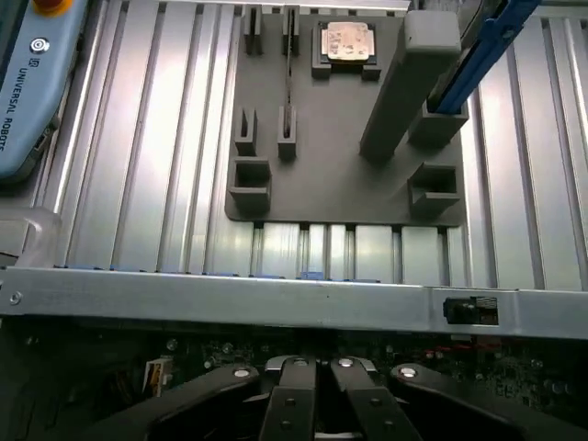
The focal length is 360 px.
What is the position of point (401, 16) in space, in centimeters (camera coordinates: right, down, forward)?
(11.4, -21.9, 37.5)

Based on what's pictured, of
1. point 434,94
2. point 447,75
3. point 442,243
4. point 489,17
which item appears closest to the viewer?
point 489,17

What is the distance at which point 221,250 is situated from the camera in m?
0.310

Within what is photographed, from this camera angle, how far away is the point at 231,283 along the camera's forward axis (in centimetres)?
13.3

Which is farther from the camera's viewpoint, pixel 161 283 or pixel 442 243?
pixel 442 243

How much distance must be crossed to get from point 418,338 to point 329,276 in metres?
0.083

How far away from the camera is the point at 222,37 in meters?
0.376

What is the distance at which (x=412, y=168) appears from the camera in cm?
32.5

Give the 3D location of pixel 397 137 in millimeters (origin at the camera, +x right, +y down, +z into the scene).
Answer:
(86, -73, 299)

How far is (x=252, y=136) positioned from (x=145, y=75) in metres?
0.147

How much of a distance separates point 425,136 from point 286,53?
0.517 ft

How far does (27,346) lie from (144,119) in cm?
25.6

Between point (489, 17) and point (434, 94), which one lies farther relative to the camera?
point (434, 94)

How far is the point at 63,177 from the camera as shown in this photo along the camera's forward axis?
330mm

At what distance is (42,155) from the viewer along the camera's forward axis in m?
0.335

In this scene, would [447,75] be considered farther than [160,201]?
No

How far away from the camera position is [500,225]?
31.4cm

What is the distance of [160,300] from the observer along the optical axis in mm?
131

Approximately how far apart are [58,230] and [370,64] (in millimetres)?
293

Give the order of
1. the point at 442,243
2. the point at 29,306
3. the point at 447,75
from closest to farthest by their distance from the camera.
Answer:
the point at 29,306, the point at 447,75, the point at 442,243

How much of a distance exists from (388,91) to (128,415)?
0.743 ft

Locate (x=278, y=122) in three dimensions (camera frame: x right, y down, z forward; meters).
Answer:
(-0.012, -0.088, 0.309)

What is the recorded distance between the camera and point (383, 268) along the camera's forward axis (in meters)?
0.304
